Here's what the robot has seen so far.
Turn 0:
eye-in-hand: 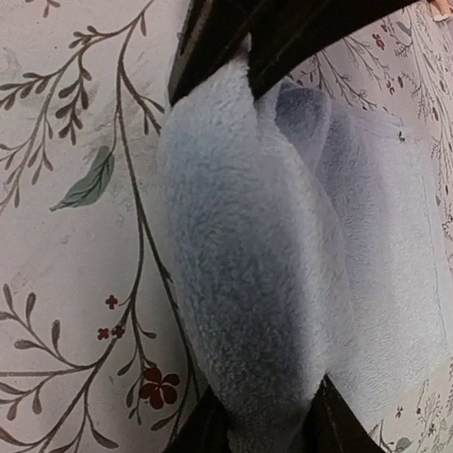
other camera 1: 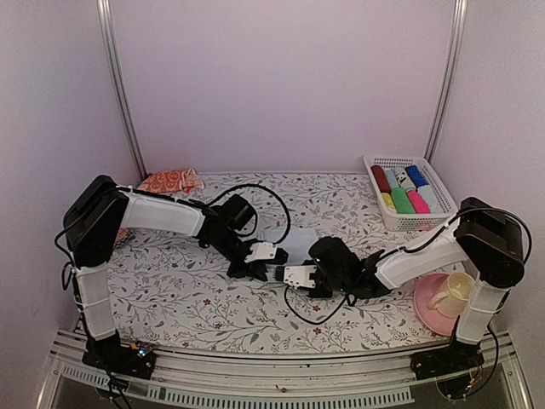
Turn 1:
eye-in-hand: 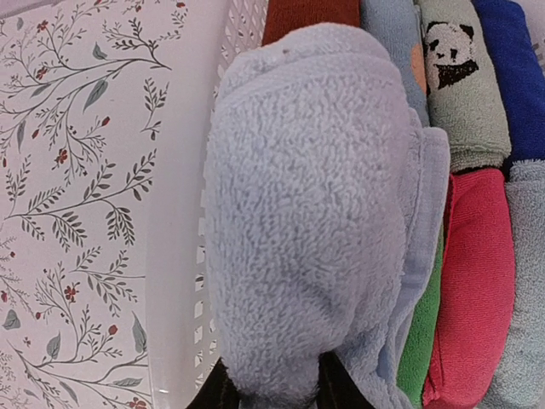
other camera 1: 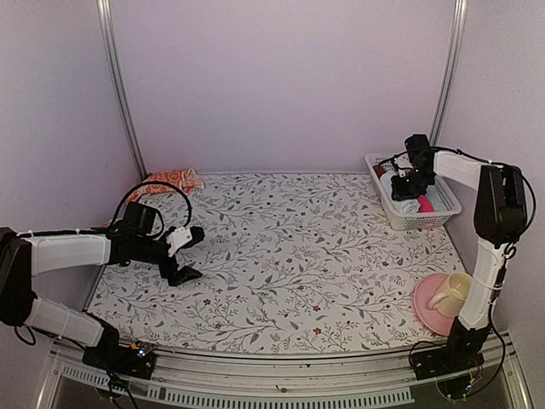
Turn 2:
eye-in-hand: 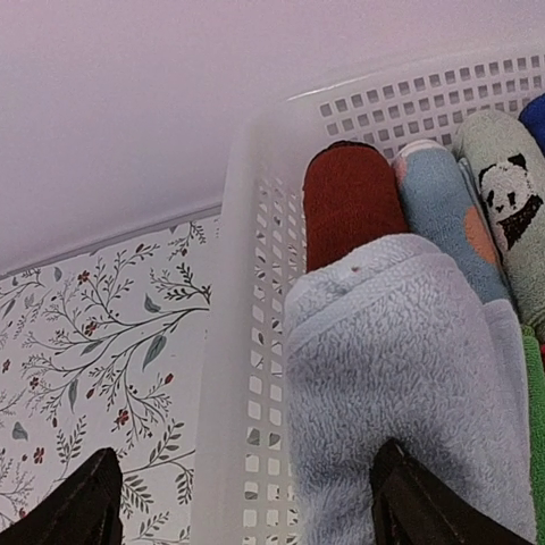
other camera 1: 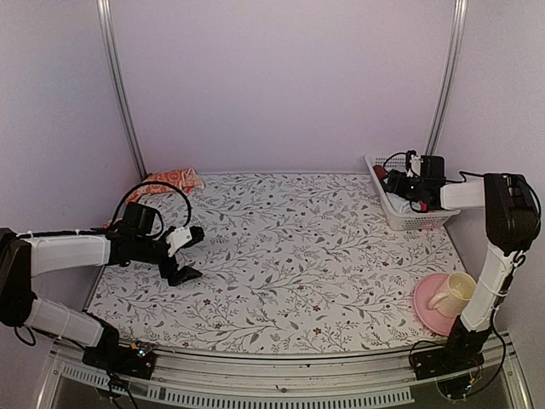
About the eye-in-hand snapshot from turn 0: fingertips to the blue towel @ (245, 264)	50 millimeters.
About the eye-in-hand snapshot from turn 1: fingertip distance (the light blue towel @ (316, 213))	57 millimeters.
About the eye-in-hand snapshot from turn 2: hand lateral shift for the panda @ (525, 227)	135 millimeters to the right.
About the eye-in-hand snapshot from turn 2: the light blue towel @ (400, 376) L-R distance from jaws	40 millimeters to the right.
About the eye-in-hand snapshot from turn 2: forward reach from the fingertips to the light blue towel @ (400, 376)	10 millimeters.
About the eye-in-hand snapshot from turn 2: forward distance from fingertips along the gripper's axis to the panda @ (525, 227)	83 millimeters.
